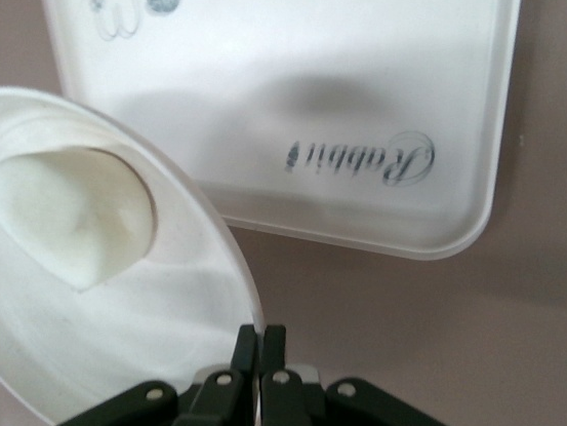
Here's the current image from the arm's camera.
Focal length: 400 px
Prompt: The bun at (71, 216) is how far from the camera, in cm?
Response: I'd estimate 15.8 cm.

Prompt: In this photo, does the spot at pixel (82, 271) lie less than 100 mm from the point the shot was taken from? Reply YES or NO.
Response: NO

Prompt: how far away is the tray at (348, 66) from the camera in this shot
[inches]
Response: Roughly 8.2 in.

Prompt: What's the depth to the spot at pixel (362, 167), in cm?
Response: The depth is 22.3 cm.

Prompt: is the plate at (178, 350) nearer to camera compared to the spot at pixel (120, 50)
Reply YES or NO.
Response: YES

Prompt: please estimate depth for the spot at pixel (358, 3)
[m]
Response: Its depth is about 0.195 m.

